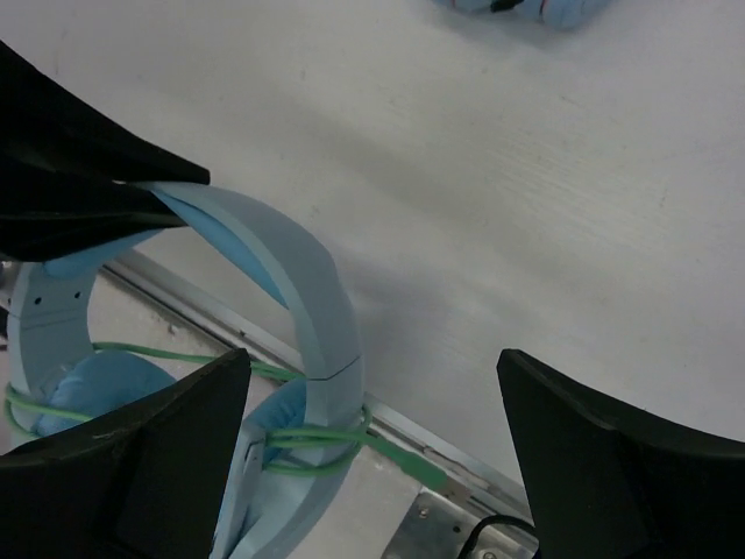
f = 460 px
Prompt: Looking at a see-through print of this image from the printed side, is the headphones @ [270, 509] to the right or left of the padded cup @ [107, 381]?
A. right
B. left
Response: A.

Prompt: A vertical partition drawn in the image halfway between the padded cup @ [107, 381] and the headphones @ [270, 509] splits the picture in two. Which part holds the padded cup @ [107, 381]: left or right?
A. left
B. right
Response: A.

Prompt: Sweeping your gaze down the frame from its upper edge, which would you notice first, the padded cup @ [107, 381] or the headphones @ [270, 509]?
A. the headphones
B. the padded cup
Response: B.

